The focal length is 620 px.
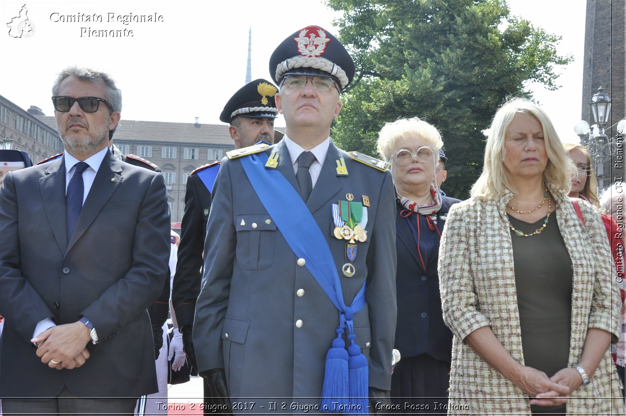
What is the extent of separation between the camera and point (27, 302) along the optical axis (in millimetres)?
3098

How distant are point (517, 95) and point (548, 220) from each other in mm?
18695

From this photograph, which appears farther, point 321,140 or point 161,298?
point 161,298

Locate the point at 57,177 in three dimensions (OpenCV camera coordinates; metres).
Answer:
(-1.42, -0.17, 3.42)

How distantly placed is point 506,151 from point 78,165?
2.40 meters

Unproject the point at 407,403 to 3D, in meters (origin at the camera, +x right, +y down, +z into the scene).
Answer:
(0.56, 1.16, 3.66)

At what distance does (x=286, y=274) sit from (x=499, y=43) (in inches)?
781

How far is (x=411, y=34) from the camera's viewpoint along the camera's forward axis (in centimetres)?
2212

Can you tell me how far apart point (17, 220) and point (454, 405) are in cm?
252

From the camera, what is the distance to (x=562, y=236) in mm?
3207

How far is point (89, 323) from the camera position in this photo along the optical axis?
3084mm

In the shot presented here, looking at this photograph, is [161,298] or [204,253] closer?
[204,253]

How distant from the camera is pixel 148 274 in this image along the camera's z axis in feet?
10.9

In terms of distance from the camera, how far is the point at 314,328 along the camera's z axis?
8.93 ft

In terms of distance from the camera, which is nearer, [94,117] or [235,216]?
[235,216]

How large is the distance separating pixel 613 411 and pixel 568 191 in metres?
1.17

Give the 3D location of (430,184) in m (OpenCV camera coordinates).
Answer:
(0.81, -0.16, 4.23)

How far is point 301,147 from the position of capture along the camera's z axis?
9.95ft

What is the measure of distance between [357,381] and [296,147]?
3.74 feet

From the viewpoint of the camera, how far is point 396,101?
2097 cm

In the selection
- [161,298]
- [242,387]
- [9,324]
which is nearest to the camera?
[242,387]

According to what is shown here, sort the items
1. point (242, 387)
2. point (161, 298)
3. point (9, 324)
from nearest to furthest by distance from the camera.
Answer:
point (242, 387), point (9, 324), point (161, 298)

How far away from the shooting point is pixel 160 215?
3492 mm
